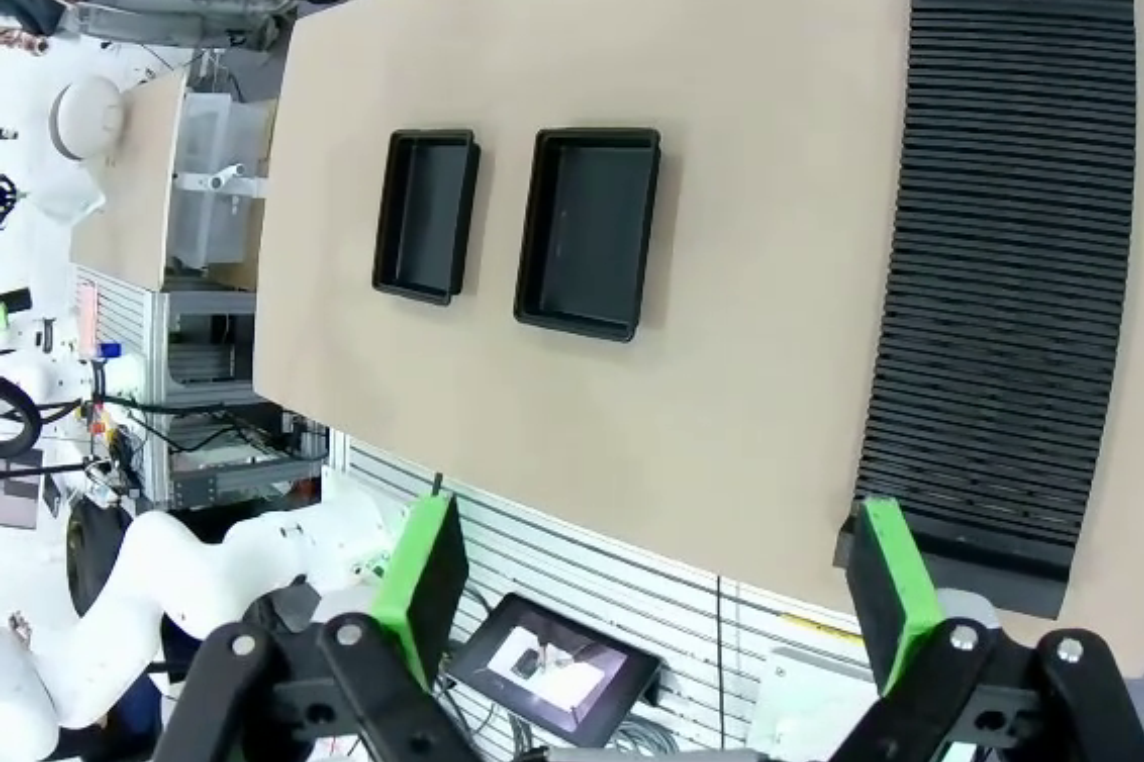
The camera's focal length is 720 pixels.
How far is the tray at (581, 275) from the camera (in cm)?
66.7
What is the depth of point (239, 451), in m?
2.212
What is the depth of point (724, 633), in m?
0.761
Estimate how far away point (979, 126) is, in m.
0.478
